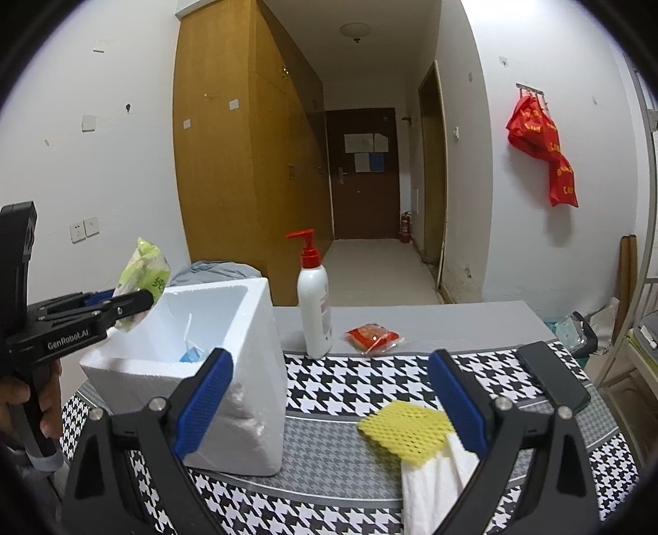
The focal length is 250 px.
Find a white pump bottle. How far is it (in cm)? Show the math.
Location: (315, 313)
Edges: (297, 296), (329, 291)
Apparent size = sqrt((329 - 297)^2 + (296 - 291)^2) = 32 px
Physical size: about 4.9 cm
Distance = focal length * physical size / apparent size = 250 * 4.9 / 32 = 38.3 cm
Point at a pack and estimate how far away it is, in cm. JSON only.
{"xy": [144, 276], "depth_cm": 17.7}
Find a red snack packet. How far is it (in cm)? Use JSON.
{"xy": [372, 336], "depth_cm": 39.9}
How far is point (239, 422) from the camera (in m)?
0.16
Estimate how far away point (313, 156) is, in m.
2.64
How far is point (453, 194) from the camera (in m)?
1.63
